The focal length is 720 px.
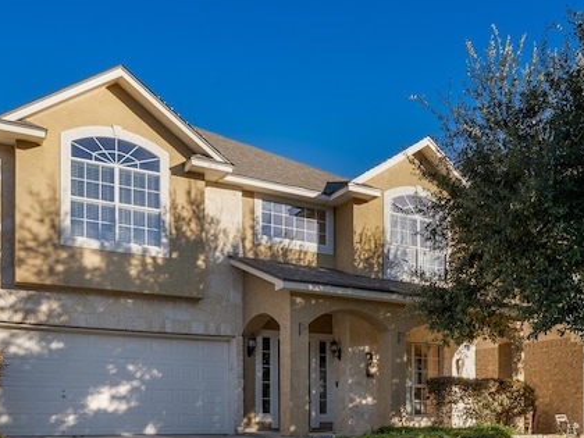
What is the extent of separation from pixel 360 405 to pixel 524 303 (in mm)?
6500

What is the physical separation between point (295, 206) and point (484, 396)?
665cm

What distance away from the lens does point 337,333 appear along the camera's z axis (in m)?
17.3

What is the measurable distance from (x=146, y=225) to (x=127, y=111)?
2508mm

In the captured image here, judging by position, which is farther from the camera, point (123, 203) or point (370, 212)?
point (370, 212)

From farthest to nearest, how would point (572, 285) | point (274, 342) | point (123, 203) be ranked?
point (274, 342)
point (123, 203)
point (572, 285)

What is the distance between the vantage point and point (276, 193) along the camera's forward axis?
17615 mm

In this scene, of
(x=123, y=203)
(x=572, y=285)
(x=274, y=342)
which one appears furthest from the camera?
(x=274, y=342)

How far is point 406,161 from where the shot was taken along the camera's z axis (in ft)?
63.5

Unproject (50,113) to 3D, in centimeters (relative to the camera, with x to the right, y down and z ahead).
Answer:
(-488, -213, 1449)

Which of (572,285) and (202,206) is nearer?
(572,285)

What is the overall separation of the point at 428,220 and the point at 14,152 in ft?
34.5

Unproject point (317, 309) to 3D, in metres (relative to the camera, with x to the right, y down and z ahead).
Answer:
(0.56, 1.96, 15.47)

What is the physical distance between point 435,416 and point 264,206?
692cm

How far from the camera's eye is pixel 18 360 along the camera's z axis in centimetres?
1415

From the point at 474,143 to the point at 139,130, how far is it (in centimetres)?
705

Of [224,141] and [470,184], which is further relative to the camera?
[224,141]

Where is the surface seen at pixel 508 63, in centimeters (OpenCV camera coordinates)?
(395, -284, 1333)

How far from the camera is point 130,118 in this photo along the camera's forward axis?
15.5 meters

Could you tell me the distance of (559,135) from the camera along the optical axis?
12.0 metres

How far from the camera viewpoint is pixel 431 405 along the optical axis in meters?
18.6

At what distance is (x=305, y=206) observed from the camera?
18.3 m

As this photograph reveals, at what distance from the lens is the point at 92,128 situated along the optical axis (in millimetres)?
14987
